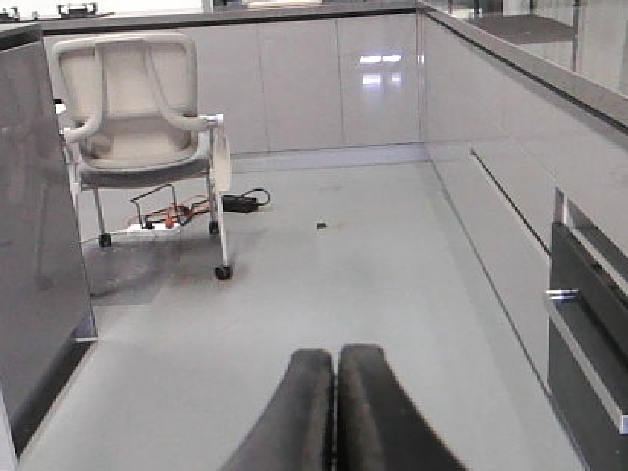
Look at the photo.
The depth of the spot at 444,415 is 1.78 m.
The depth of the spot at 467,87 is 2.37 m.
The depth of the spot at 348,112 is 3.86 m.
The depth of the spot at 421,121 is 3.86 m.
